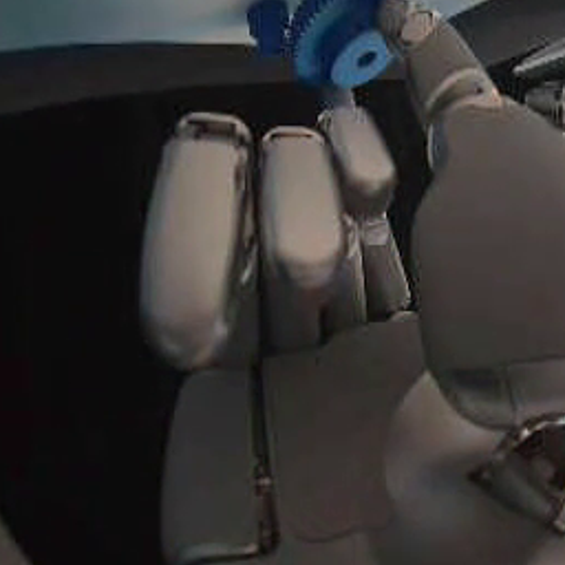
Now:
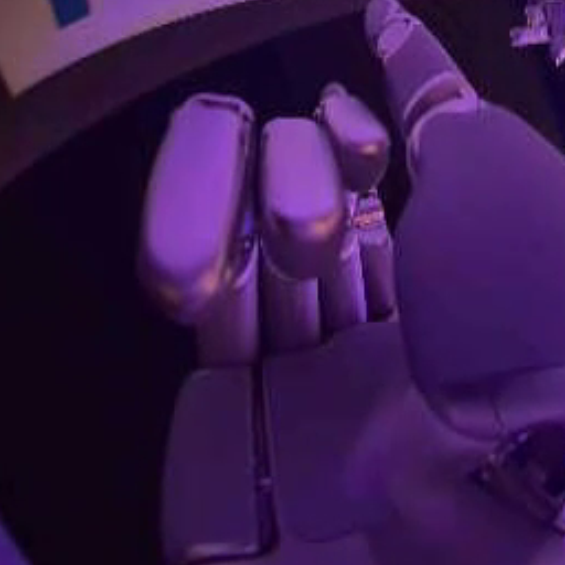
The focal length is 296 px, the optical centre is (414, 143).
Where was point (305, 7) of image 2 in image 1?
[217, 66]
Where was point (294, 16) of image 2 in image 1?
[203, 73]
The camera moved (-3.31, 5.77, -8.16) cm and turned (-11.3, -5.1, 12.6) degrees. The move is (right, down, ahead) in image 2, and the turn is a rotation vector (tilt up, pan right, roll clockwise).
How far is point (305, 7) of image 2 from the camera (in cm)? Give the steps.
In image 1: (217, 66)
Lens distortion: too large to triangulate
Estimated depth ≈ 28.0 cm
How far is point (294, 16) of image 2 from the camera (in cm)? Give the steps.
In image 1: (203, 73)
Lens distortion: too large to triangulate
Estimated depth ≈ 28.1 cm
